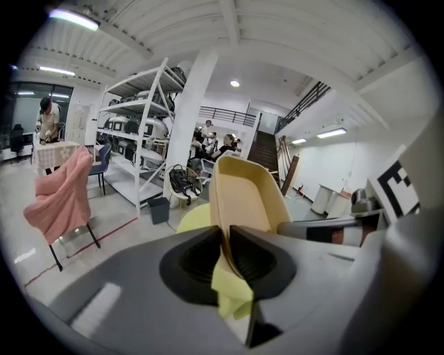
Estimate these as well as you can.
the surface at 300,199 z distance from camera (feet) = 10.6
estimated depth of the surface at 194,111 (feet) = 4.3
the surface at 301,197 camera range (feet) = 11.5
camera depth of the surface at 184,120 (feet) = 4.2
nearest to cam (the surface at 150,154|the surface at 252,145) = surface at 150,154
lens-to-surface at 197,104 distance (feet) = 4.3
